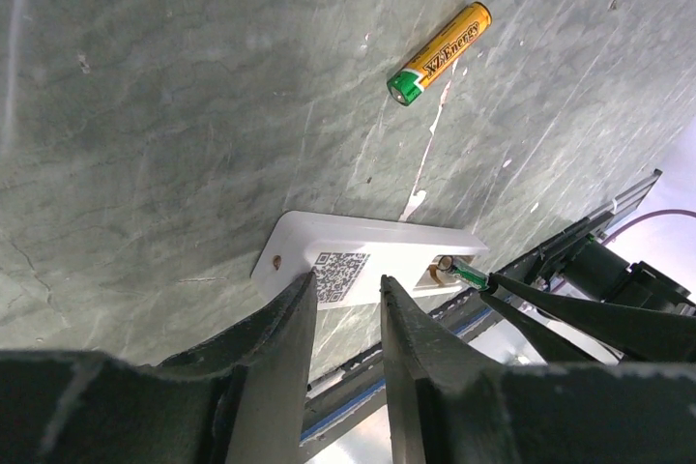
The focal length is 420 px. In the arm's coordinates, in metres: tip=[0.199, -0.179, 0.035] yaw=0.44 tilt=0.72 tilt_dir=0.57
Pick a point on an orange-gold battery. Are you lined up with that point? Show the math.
Orange-gold battery: at (439, 53)
Going straight down, the gripper lands at: (331, 268)
Offset right in the picture ≈ 0.056 m
Offset up in the picture ≈ 0.061 m
Picture right, in the arm's axes = (cos(yaw), sin(yaw)) = (cos(0.44), sin(0.44)) = (0.905, 0.426)
Picture up, in the arm's axes = (-sin(yaw), cos(yaw)) = (-0.426, 0.905)
Move = offset right × picture right + offset up × picture up = 0.056 × (0.905, 0.426) + 0.061 × (-0.426, 0.905) = (0.025, 0.079) m
New position = tip + move = (0.199, -0.179) + (0.025, 0.079) = (0.224, -0.100) m
Length of the move = √(0.025² + 0.079²) = 0.083 m
Lined up (within 0.02 m)? 0.083 ≥ 0.02, so no
